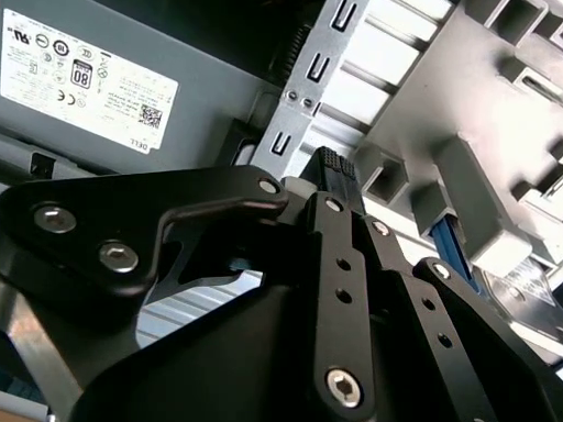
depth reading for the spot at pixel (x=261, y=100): 20 cm
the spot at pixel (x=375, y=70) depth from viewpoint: 34 cm
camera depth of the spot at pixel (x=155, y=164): 22 cm
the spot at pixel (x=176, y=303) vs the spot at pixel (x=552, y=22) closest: the spot at pixel (x=552, y=22)
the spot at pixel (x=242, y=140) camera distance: 20 cm
